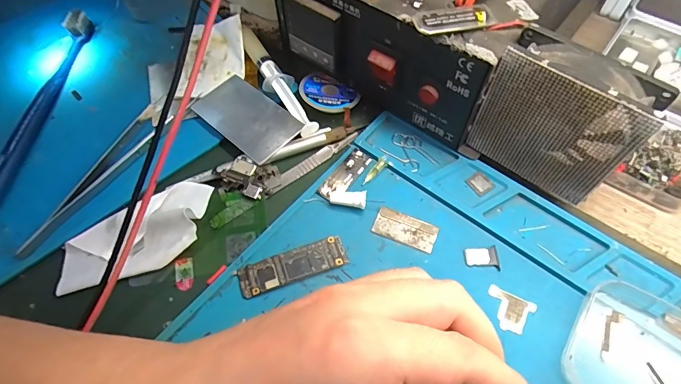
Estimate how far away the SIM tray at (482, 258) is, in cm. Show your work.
Opposite edges: (464, 258), (498, 258)
Physical span: about 2.0 cm
Span in the image = 498 - 464 = 34 px
Focal length: about 410 px
Depth = focal length * physical span / span in the image = 410 * 2.0 / 34 = 24.1 cm
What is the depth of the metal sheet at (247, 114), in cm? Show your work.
Opposite edges: (213, 90), (282, 146)
Physical span: about 6.5 cm
Span in the image = sqrt((282 - 213)^2 + (146 - 90)^2) = 89 px
Depth = focal length * physical span / span in the image = 410 * 6.5 / 89 = 29.9 cm
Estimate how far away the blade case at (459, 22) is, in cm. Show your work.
Opposite edges: (413, 25), (493, 15)
Physical span: about 4.3 cm
Span in the image = sqrt((493 - 413)^2 + (25 - 15)^2) = 81 px
Depth = focal length * physical span / span in the image = 410 * 4.3 / 81 = 21.8 cm
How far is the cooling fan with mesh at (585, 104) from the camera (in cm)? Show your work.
Opposite edges: (501, 55), (657, 131)
Physical span: about 10.1 cm
Span in the image = sqrt((657 - 501)^2 + (131 - 55)^2) = 174 px
Depth = focal length * physical span / span in the image = 410 * 10.1 / 174 = 23.8 cm
